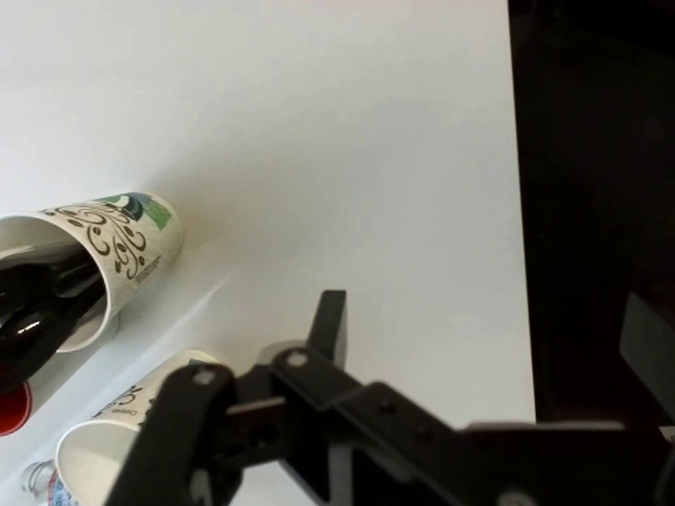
Give me the depth of point (453,351).
396 millimeters.

How far off is point (233,126) from whoever took this picture?
Depth: 374 millimeters.

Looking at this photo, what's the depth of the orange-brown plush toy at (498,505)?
There isn't an orange-brown plush toy in this view.

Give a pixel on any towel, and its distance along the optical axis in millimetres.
The camera can't see the towel from here.

